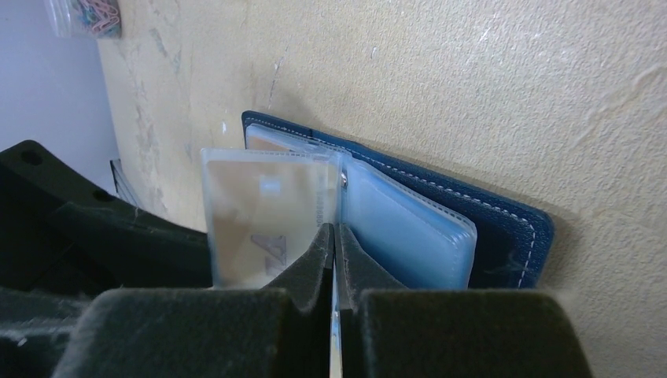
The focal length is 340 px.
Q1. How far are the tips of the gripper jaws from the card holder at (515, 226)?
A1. 3.0 inches

